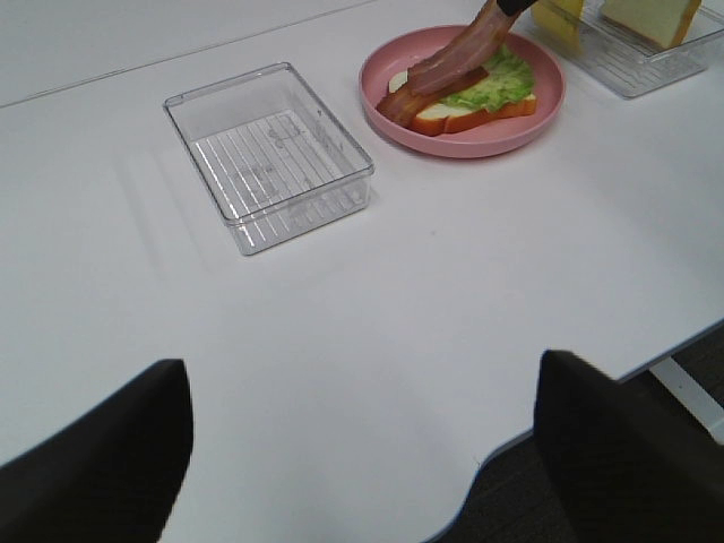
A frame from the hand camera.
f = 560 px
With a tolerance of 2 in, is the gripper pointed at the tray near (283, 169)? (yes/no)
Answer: no
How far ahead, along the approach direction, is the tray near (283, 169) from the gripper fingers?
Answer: 43.0 cm
